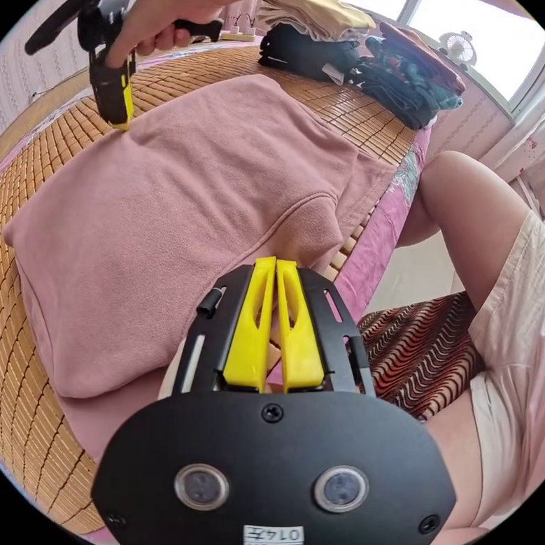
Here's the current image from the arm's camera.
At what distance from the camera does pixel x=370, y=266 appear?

about 245 mm

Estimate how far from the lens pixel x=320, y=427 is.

about 45 mm

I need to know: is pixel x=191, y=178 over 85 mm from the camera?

yes

